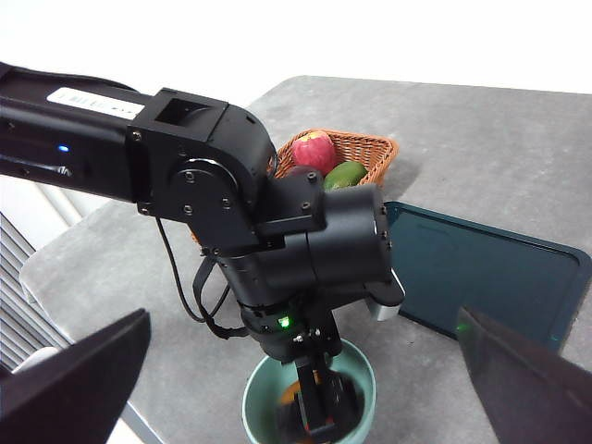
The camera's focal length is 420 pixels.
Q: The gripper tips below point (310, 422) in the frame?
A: No.
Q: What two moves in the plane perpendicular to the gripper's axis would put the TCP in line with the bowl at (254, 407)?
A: Left by 4.5 cm, then down by 22.6 cm.
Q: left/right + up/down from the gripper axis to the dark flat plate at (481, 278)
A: Right by 20.0 cm, then down by 16.0 cm.
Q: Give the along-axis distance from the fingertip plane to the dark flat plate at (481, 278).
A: About 31.2 cm.
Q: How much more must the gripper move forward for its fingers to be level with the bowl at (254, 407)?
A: About 19.1 cm.
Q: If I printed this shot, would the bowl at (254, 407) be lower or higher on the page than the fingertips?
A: Lower.
